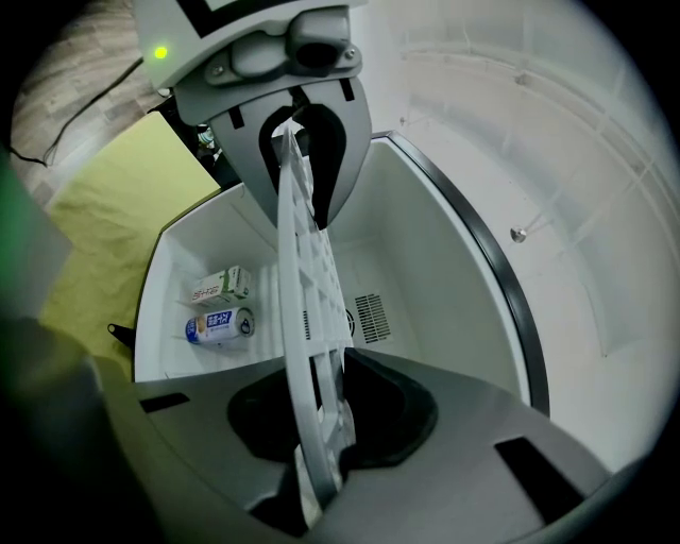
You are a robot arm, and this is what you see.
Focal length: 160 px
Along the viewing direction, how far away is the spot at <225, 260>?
304 millimeters.
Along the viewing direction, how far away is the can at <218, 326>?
203 millimeters.
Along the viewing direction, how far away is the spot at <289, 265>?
76 millimeters.
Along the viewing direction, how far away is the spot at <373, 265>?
330 millimeters.
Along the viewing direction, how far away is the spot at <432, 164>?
138 millimeters.
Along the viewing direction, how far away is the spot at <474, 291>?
99 millimeters.
